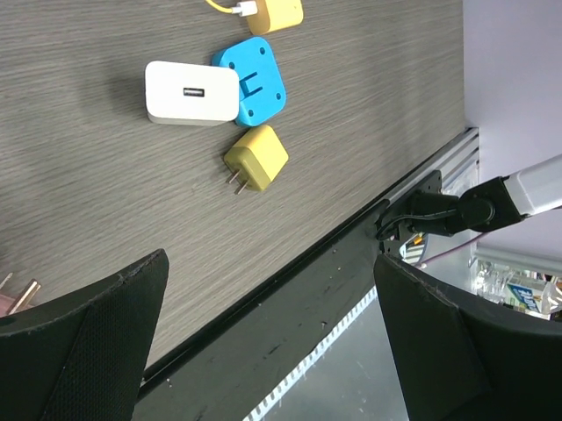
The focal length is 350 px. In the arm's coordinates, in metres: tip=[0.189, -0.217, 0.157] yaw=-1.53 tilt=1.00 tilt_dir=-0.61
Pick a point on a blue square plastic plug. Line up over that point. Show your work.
Blue square plastic plug: pixel (250, 57)
Going straight down, the gripper lands at: (140, 216)
Offset right in the image ≈ 0.088 m
Offset up in the image ≈ 0.125 m
Image right, in the arm's axes = (cos(yaw), sin(yaw)) = (cos(-1.53), sin(-1.53)) = (0.041, -0.999)
Image up, in the arm's axes = (-sin(yaw), cos(yaw)) = (0.999, 0.041)
Move = offset right * image right + offset up * image up = 0.088 * (0.041, -0.999) + 0.125 * (0.999, 0.041) = (0.128, -0.083) m
New position = tip + move = (0.189, -0.217) + (0.128, -0.083) = (0.317, -0.300) m
Distance to move = sqrt(0.128^2 + (-0.083)^2) = 0.153 m
Lined up before moving (within 0.02 m)? 0.153 >= 0.02, so no
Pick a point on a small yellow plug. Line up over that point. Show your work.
Small yellow plug: pixel (256, 158)
Going straight down, the gripper lands at: (140, 216)
Offset right in the image ≈ 0.088 m
Offset up in the image ≈ 0.042 m
Image right, in the arm's axes = (cos(yaw), sin(yaw)) = (cos(-1.53), sin(-1.53)) = (0.041, -0.999)
Image up, in the arm's axes = (-sin(yaw), cos(yaw)) = (0.999, 0.041)
Move = offset right * image right + offset up * image up = 0.088 * (0.041, -0.999) + 0.042 * (0.999, 0.041) = (0.046, -0.086) m
New position = tip + move = (0.189, -0.217) + (0.046, -0.086) = (0.235, -0.303) m
Distance to move = sqrt(0.046^2 + (-0.086)^2) = 0.098 m
Lined up before moving (within 0.02 m)? 0.098 >= 0.02, so no
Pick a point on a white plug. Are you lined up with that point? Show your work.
White plug: pixel (186, 94)
Going straight down, the gripper lands at: (140, 216)
Offset right in the image ≈ 0.007 m
Offset up in the image ≈ 0.079 m
Image right, in the arm's axes = (cos(yaw), sin(yaw)) = (cos(-1.53), sin(-1.53)) = (0.041, -0.999)
Image up, in the arm's axes = (-sin(yaw), cos(yaw)) = (0.999, 0.041)
Move = offset right * image right + offset up * image up = 0.007 * (0.041, -0.999) + 0.079 * (0.999, 0.041) = (0.079, -0.004) m
New position = tip + move = (0.189, -0.217) + (0.079, -0.004) = (0.268, -0.221) m
Distance to move = sqrt(0.079^2 + (-0.004)^2) = 0.079 m
Lined up (within 0.02 m)? 0.079 >= 0.02, so no
